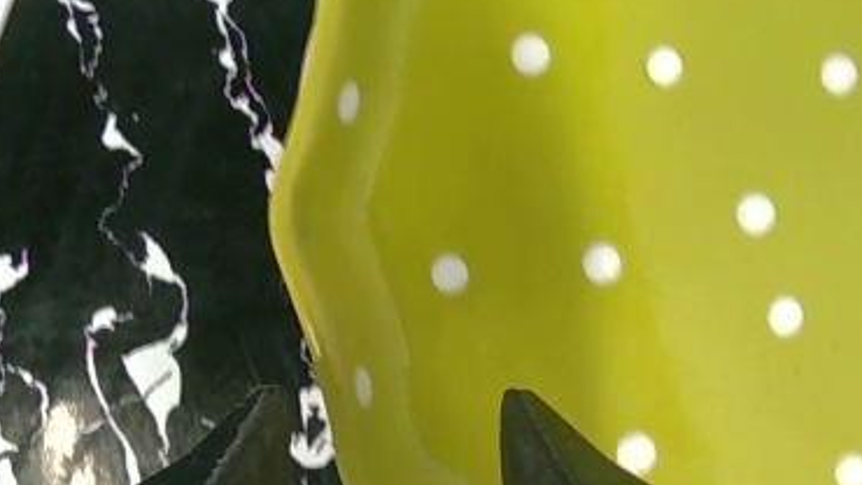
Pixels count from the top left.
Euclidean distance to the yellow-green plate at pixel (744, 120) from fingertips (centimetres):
8.8
